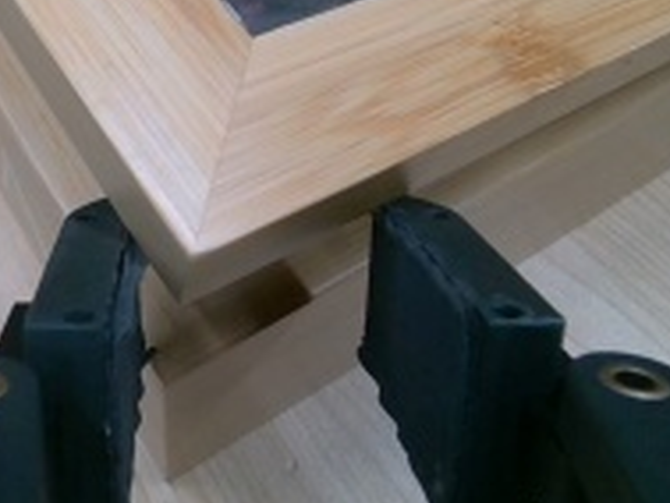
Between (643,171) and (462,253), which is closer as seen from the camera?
(462,253)

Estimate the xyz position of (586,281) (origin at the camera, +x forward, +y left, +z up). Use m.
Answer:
(0.218, -0.064, -0.007)

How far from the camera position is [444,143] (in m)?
0.091

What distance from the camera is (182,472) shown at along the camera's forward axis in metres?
0.169

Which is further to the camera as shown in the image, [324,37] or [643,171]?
[643,171]

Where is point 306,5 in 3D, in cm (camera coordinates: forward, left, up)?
(17.4, 0.7, 5.6)

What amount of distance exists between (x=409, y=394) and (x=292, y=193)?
0.087ft

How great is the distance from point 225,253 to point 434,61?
1.44 inches

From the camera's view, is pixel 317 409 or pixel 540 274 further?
pixel 540 274

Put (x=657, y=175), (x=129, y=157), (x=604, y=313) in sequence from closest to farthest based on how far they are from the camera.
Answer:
(x=129, y=157) → (x=604, y=313) → (x=657, y=175)

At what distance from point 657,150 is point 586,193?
2.6cm

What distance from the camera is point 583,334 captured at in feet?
0.692

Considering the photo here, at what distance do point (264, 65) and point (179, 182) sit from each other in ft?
0.063

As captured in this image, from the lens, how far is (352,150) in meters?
0.087

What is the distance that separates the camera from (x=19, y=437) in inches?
2.31

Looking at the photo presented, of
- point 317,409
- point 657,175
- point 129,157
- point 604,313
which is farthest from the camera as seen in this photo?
point 657,175

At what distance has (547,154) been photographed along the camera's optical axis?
138 mm

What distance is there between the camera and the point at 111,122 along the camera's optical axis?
0.081 meters

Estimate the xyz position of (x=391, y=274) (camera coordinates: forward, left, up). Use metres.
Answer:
(0.091, -0.006, -0.003)

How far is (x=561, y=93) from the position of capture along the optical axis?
101 millimetres

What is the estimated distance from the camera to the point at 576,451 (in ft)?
0.235

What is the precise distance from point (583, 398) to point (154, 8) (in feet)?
0.202
